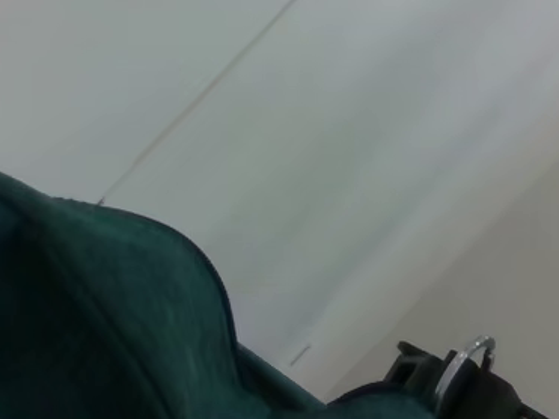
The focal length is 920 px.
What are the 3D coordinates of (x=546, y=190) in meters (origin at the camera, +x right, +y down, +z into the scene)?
(0.472, -0.034, 1.675)

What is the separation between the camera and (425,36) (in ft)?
2.947

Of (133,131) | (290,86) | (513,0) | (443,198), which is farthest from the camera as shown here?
(443,198)

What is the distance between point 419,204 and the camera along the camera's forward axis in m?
1.260

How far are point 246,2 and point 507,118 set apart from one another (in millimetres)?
717

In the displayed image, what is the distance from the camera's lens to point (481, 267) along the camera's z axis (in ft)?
5.468

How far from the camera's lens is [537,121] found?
139.7 centimetres

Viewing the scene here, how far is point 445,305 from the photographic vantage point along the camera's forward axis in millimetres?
1660

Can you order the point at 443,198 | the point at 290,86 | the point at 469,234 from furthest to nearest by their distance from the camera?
the point at 469,234, the point at 443,198, the point at 290,86

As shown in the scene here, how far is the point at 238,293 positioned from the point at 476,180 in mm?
526

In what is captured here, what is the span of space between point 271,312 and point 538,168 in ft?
2.278

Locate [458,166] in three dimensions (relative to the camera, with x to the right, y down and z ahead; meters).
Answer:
(0.243, -0.059, 1.269)

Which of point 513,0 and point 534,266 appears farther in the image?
point 534,266

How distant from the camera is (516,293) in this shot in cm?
165.2

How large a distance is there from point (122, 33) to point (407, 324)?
3.877ft

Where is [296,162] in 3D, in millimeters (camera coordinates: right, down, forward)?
(16, -46, 878)

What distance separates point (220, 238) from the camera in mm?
872

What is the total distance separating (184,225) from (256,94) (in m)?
0.141

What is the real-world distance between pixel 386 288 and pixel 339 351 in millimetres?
137

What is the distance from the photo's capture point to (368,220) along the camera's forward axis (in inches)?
45.23

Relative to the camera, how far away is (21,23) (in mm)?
499

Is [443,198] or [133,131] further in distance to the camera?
[443,198]

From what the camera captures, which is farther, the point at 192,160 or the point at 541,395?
the point at 541,395
